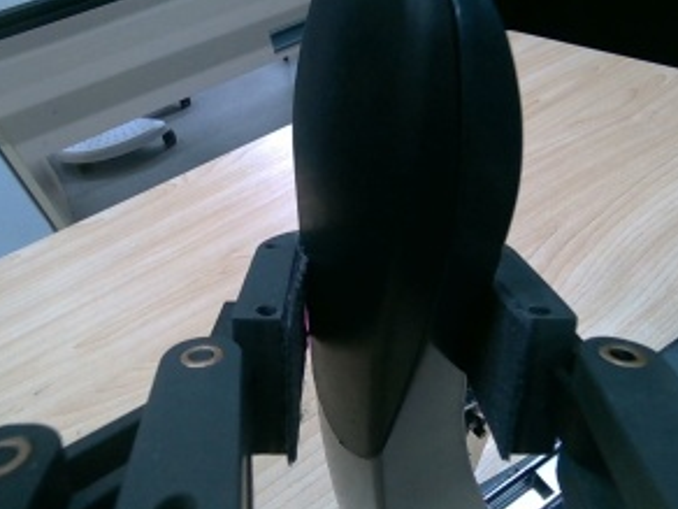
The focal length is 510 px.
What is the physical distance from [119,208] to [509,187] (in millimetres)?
515

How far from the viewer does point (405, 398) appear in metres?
0.09

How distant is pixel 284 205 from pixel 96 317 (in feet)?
0.61

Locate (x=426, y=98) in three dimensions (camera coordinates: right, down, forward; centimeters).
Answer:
(1.2, -2.1, 6.8)

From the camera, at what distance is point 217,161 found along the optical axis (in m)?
0.56

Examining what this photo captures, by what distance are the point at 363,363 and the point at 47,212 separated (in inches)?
60.10

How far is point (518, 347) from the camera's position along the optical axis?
7.7 centimetres

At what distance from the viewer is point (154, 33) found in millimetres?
1391

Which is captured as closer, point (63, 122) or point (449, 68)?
point (449, 68)

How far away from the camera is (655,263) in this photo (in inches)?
13.60

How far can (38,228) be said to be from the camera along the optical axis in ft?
4.48

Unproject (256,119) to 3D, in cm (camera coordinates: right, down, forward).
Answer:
(-32.5, -53.1, 197.0)

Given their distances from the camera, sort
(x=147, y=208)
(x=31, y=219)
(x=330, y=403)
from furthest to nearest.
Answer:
1. (x=31, y=219)
2. (x=147, y=208)
3. (x=330, y=403)

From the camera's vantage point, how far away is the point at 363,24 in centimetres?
7.5

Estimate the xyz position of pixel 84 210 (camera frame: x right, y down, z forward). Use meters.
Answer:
(-0.870, -0.151, 1.698)

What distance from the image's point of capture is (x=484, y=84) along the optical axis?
69mm

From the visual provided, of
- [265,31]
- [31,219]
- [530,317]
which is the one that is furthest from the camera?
[265,31]

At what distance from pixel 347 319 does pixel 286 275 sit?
1.3 cm

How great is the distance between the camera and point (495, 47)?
69 mm

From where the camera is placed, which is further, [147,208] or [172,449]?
[147,208]

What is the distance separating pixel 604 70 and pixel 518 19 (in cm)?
104.1

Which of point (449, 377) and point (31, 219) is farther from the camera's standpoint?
point (31, 219)

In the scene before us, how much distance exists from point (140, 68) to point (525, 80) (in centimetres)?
119.2
